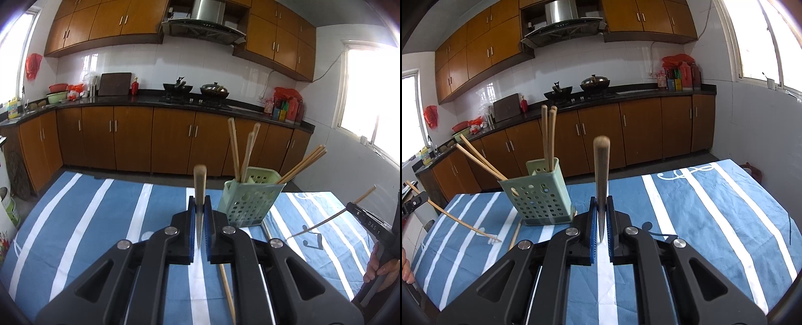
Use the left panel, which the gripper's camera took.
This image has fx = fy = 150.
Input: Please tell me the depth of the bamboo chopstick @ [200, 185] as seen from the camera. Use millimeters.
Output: 102 millimeters.
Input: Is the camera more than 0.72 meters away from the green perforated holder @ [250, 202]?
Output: Nope.
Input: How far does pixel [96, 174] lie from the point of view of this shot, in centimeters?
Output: 139.4 centimeters.
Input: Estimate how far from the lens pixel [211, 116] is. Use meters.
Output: 1.365 meters.
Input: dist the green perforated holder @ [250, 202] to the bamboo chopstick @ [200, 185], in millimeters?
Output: 254 millimeters.
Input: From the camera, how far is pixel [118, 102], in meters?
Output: 1.171 meters.
